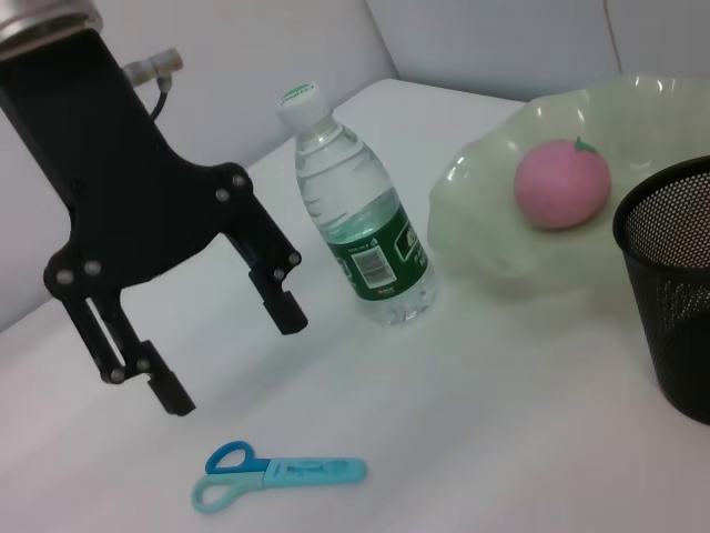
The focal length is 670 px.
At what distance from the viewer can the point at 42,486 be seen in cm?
52.2

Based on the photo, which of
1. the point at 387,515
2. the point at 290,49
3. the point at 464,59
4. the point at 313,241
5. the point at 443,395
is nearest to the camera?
the point at 387,515

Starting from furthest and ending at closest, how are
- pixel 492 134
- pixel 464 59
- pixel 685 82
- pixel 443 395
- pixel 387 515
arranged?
1. pixel 464 59
2. pixel 492 134
3. pixel 685 82
4. pixel 443 395
5. pixel 387 515

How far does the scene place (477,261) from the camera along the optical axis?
1.381 feet

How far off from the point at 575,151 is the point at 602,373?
16.4 centimetres

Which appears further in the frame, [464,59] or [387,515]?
[464,59]

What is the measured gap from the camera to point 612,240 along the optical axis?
17.98 inches

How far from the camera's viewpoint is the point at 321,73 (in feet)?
2.905

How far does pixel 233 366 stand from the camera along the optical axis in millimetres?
536

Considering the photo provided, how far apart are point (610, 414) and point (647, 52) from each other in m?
0.308

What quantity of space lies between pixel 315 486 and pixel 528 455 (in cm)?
12.8

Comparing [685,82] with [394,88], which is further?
[394,88]

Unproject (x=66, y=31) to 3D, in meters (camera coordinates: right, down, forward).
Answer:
(-0.123, -0.099, 0.283)

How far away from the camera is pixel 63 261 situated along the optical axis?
0.981 feet

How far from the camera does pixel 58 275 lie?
0.299 m

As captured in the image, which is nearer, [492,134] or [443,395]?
[443,395]

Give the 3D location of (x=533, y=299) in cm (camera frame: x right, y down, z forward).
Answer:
(11.3, 2.1, 44.8)

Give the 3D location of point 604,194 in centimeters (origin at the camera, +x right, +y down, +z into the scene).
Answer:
(16.7, -5.1, 46.6)

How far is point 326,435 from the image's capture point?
0.432 m

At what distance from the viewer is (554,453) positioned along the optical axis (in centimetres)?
35.2

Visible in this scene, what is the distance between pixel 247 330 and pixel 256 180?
29.9cm

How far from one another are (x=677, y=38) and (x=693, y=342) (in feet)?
0.942

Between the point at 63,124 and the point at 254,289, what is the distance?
0.340 meters
